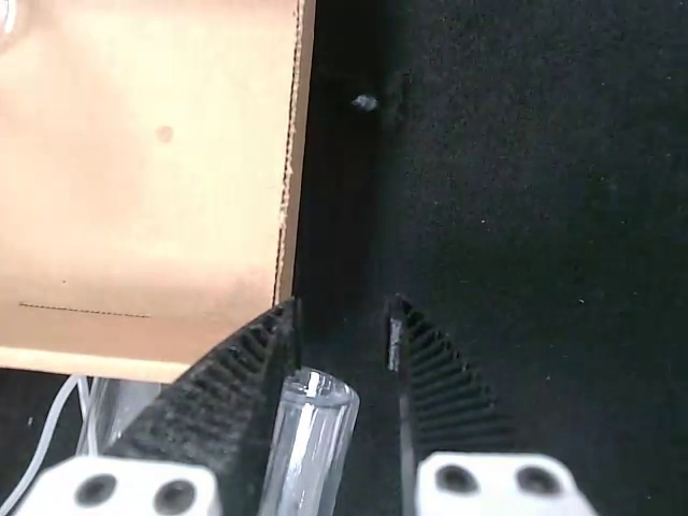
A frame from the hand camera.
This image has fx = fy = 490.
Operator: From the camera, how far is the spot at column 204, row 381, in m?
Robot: 0.099
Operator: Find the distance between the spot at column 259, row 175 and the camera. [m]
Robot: 0.174
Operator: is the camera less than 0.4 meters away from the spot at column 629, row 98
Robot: yes
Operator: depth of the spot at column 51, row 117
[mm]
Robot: 178
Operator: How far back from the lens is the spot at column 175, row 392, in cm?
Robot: 9.6
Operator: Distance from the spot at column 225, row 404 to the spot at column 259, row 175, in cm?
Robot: 9.9
